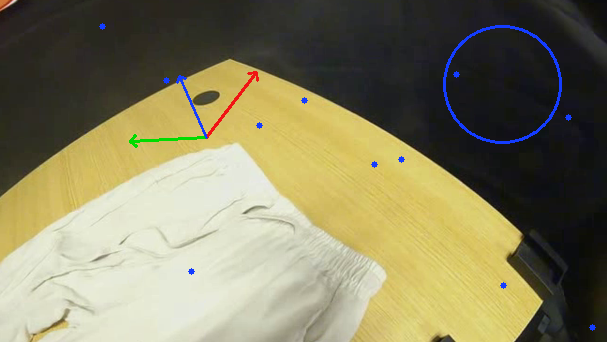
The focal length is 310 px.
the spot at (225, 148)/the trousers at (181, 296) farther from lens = the spot at (225, 148)
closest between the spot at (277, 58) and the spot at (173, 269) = the spot at (173, 269)
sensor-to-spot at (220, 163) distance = 40 centimetres
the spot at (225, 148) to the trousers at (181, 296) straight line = 24 centimetres
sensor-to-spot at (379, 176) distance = 39 centimetres
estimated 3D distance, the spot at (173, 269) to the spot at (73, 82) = 47 centimetres
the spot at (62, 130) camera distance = 48 centimetres
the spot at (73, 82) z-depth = 44 centimetres
